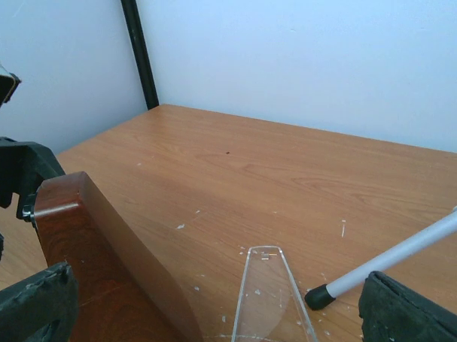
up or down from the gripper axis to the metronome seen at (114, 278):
down
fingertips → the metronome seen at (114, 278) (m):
0.099
